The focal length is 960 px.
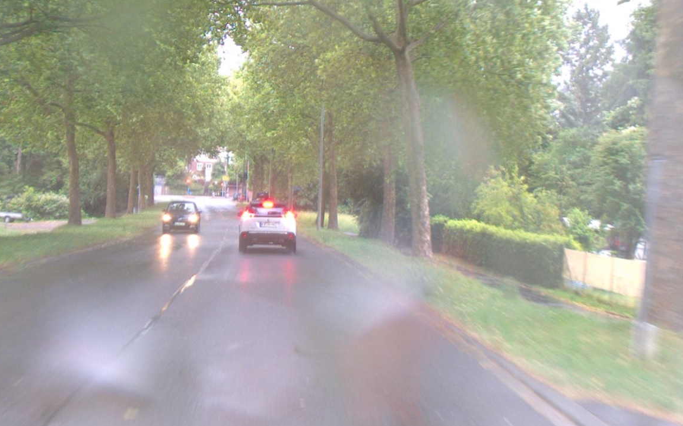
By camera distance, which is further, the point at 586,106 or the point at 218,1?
the point at 586,106

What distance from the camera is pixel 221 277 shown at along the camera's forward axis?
18.3 m

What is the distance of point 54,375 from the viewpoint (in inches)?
319

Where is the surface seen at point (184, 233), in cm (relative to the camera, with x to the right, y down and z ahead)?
(-760, 94, 4626)

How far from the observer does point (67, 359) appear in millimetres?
8968

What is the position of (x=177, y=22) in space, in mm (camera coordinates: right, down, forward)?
(-5233, -5765, 30235)

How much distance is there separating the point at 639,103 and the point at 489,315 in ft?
180

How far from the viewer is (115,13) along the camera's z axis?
30932 millimetres

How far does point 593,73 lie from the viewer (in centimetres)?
7507

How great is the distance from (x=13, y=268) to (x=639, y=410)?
49.5 ft

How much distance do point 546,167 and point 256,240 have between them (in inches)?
1663

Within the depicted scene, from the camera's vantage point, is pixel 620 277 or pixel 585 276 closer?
pixel 620 277

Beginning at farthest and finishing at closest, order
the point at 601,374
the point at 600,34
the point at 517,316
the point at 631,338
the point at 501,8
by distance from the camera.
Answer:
the point at 600,34 → the point at 501,8 → the point at 517,316 → the point at 631,338 → the point at 601,374

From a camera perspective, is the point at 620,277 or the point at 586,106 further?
the point at 586,106

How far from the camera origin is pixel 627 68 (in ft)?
211

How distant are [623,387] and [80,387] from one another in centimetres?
438

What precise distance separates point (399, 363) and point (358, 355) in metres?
0.58

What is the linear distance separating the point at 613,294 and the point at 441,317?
733 inches

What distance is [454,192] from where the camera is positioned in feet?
206

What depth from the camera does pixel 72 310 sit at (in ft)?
41.1

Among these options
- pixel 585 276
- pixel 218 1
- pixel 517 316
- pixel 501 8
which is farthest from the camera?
pixel 585 276

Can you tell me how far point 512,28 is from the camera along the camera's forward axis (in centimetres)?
3004

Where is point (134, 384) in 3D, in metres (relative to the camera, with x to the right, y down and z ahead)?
(-1.68, 1.34, 7.75)
